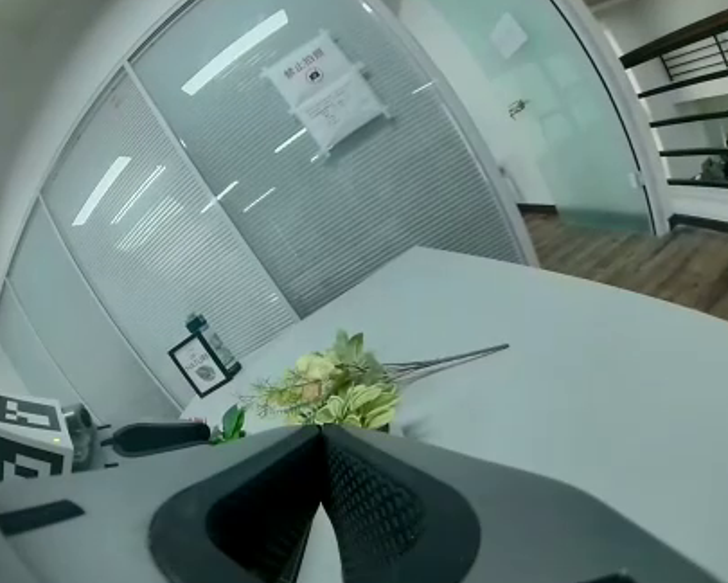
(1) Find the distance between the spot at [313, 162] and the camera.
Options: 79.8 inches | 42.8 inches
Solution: 42.8 inches
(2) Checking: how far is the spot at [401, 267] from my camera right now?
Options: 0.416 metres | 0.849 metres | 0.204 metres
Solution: 0.849 metres
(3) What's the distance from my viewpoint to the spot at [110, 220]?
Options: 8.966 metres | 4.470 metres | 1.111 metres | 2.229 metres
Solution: 1.111 metres
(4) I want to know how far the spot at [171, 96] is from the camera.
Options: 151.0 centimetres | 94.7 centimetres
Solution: 94.7 centimetres
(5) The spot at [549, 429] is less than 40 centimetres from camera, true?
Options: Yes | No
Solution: Yes
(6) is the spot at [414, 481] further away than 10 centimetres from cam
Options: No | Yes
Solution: No
